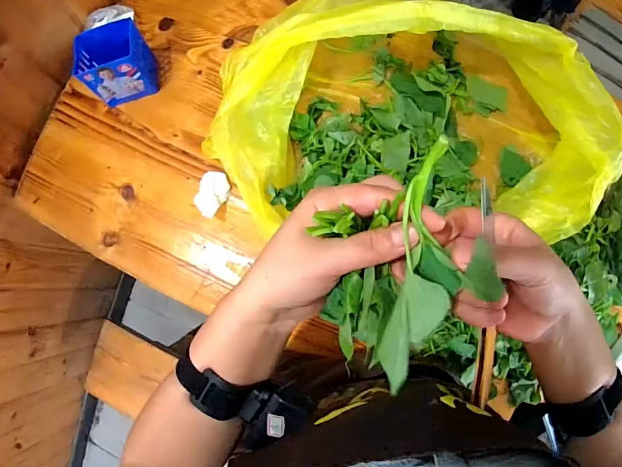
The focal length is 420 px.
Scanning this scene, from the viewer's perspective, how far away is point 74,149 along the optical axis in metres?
0.615

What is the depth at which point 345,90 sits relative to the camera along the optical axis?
0.622 meters

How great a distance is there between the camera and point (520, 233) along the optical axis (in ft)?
0.911

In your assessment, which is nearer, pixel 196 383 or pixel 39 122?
pixel 196 383

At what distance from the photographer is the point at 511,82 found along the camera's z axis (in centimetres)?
62.4

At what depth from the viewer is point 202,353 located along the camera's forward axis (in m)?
0.295

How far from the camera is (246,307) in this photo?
28.0 cm

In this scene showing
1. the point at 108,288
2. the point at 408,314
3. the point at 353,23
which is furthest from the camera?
the point at 108,288

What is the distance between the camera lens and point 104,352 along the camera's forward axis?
0.914 metres

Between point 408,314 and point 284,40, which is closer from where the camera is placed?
point 408,314

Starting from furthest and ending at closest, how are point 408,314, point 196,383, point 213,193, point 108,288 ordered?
point 108,288
point 213,193
point 196,383
point 408,314

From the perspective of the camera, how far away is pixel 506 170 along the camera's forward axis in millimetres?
595

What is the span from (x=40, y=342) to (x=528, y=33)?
1.156 metres

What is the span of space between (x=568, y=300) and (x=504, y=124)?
431mm

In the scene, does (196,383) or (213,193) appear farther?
(213,193)

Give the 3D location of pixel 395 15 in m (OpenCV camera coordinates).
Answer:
(0.097, -0.259, 0.444)

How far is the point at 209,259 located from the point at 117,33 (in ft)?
1.232

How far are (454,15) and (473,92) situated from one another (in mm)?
208

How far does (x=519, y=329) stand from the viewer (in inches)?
11.27

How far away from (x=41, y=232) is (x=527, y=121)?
3.311 feet

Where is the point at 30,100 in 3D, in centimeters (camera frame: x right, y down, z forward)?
(-48.2, -21.5, 56.9)

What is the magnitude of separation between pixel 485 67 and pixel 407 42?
0.454 ft

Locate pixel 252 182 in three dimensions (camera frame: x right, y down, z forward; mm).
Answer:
(-77, -66, 545)
